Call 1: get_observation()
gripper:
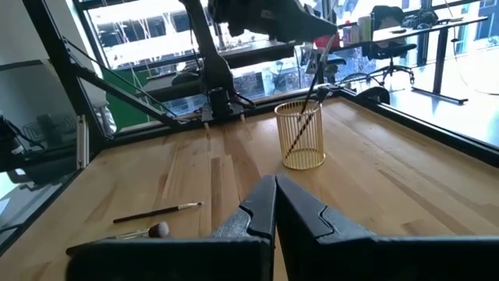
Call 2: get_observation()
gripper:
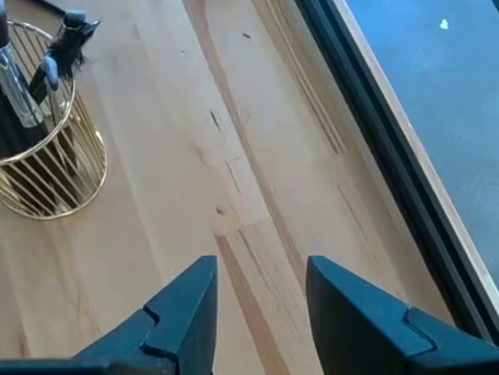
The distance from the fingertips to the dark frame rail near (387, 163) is 0.237 m.
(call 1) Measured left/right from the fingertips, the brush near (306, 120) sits 0.074 m right.
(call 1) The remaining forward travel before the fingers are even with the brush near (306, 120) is 0.295 m.
